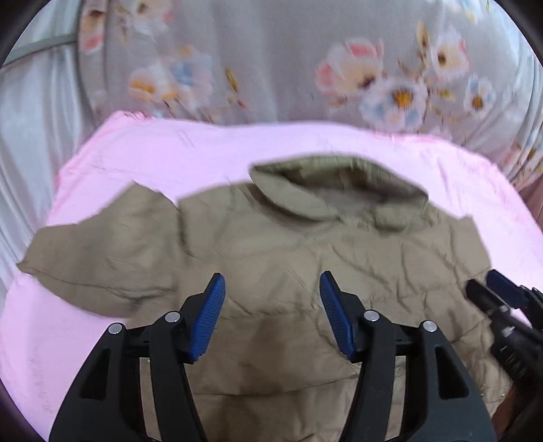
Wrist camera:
(1) Distance of the khaki quilted jacket at <305, 272> from the lens? No need to be exact. Tell me briefly.
Solution: It's about 199 mm away.
(2) Find the depth of the pink sheet at <170, 150>. No need to be exact. Tell me briefly.
Solution: I'd say 396 mm.
(3) For this image, is point <320, 197> less than 120 mm away from the camera? Reply YES or NO.
Solution: NO.
(4) Work out how far point <288, 305> is from the camera's viewpoint. No need to be exact. Tell me briefly.
Solution: It's about 176 mm away.
(5) distance camera point <124, 357>
No need to be exact. Tell me briefly.
Solution: Point <124, 357> sits about 48 mm away.
(6) How far do you reckon the khaki quilted jacket at <305, 272> is from the pink sheet at <170, 150>? No need to be exact. Tell me briefly.
Solution: 380 mm
